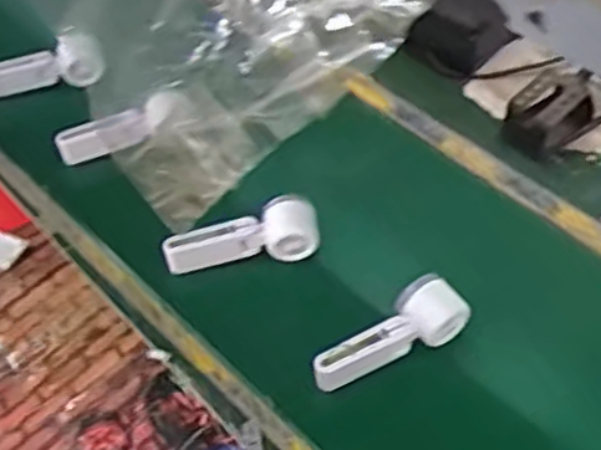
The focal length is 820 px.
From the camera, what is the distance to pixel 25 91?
1112 mm

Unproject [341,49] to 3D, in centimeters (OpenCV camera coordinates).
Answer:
(1.5, -6.3, 29.3)

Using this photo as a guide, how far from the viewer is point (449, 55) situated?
107.8 centimetres

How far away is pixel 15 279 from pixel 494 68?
0.684 meters

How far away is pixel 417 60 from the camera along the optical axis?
107.5 cm

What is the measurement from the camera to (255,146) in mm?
323

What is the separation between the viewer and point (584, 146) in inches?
40.06

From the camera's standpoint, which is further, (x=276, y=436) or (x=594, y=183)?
(x=594, y=183)

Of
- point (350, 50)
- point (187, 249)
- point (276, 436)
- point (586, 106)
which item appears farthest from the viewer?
point (586, 106)

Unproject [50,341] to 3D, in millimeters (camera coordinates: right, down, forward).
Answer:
(-255, 119, 837)

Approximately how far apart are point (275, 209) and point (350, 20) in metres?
0.618

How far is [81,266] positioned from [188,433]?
24.6 centimetres

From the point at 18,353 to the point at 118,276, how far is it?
13.1 centimetres

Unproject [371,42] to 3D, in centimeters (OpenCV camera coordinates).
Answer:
(2.5, -6.4, 28.8)

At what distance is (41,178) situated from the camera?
109.1 centimetres

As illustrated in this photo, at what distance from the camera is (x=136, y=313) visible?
0.880 meters

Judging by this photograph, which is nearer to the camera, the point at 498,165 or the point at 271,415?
the point at 271,415

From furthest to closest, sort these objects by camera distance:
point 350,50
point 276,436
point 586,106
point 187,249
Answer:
point 586,106
point 187,249
point 276,436
point 350,50

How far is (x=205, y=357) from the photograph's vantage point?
83.9 centimetres

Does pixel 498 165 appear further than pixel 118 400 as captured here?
Yes

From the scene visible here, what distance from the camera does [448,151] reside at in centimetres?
104.1

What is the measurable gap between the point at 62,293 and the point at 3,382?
110 millimetres

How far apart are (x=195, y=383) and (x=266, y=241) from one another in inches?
7.04
